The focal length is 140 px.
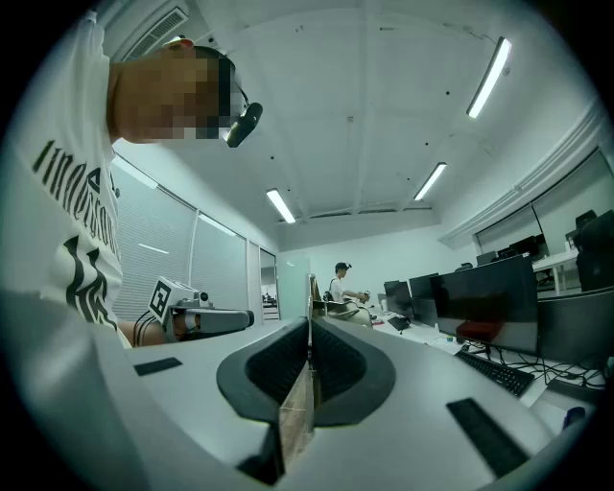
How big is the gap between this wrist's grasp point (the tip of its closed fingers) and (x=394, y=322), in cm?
178.7

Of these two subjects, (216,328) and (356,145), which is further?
(356,145)

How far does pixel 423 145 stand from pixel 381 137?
966 mm

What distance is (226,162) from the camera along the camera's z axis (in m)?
2.304

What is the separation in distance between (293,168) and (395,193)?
9.467 feet

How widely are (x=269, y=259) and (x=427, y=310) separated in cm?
335.8

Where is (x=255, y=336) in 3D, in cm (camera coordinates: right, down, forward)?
(-3.1, 5.1, 7.3)

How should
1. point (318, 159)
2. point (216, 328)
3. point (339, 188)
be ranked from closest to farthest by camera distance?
point (216, 328) < point (318, 159) < point (339, 188)

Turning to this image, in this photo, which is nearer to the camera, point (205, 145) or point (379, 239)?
point (205, 145)

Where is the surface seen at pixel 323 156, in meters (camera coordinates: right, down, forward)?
(0.273, -1.727, 2.515)

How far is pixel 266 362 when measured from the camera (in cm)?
6.4

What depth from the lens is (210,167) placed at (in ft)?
6.278

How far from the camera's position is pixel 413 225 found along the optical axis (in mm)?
3817

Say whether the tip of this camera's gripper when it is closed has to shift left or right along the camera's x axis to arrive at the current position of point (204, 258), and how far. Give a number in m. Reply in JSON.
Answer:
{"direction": "left", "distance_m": 1.365}

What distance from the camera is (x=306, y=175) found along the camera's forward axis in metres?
2.953

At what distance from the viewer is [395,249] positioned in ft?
12.027

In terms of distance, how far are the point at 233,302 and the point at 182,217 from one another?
1.412m

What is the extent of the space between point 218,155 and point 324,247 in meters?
3.287

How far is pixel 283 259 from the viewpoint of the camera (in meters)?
4.090

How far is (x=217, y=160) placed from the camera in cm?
206.9

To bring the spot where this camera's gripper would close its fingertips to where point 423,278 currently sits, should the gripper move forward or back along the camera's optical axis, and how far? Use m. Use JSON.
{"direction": "forward", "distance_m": 1.193}

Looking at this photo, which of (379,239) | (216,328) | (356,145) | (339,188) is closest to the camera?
(216,328)

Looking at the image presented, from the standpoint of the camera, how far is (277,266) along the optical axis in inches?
159.17

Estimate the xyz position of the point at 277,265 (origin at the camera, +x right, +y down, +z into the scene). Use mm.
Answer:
(-909, 533, 4056)

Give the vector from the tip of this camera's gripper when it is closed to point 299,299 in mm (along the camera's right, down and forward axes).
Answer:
(-247, 1333, 3527)

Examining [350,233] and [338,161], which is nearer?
[338,161]

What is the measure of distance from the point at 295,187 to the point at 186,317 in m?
3.306
